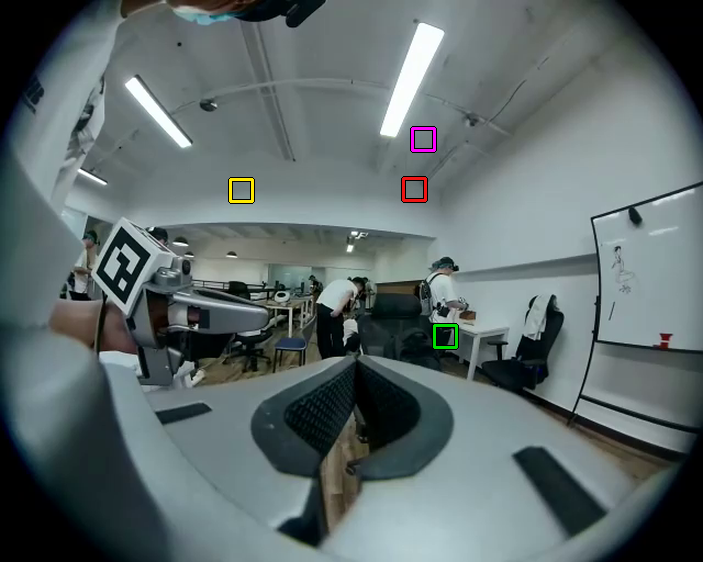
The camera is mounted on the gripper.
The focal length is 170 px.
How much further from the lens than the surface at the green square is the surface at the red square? 3.7 feet
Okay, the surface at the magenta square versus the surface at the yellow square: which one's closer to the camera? The surface at the magenta square
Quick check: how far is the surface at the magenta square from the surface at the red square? 3.2 feet
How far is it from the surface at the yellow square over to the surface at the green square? 12.8 feet
